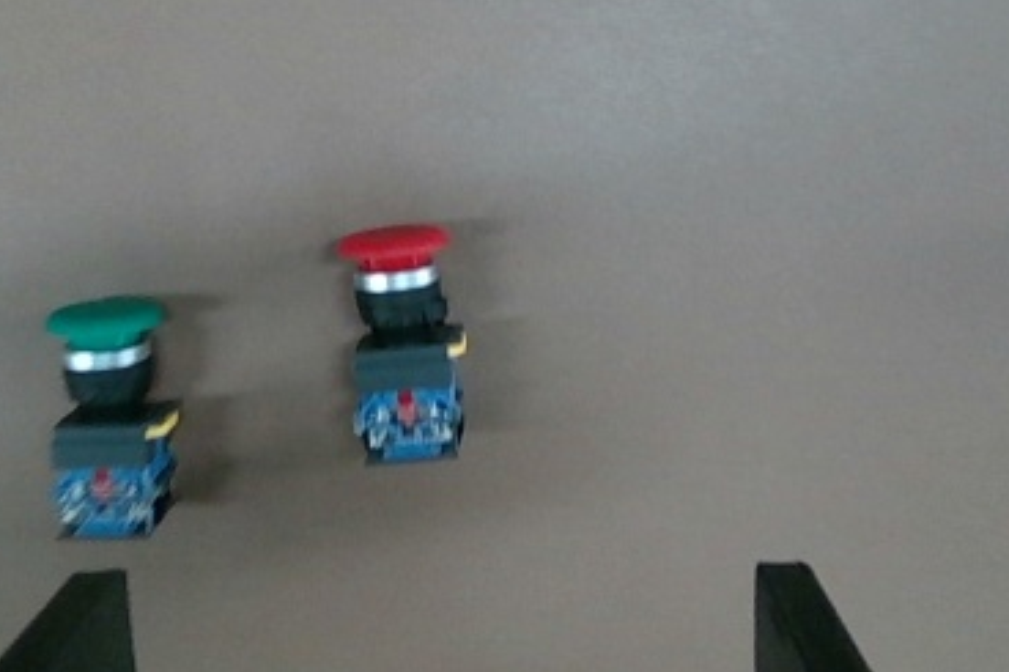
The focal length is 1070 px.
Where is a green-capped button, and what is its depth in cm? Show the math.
Location: (97, 325)
Opposite edges: (47, 323), (160, 323)
Size in pixels = 160 − 47 = 113 px
Physical size ≈ 3.6 cm
Depth = focal length × physical size / size in pixels = 1070 × 3.6 / 113 = 34.1 cm
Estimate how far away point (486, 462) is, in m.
0.392
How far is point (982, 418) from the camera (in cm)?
39.2
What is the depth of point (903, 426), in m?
0.392
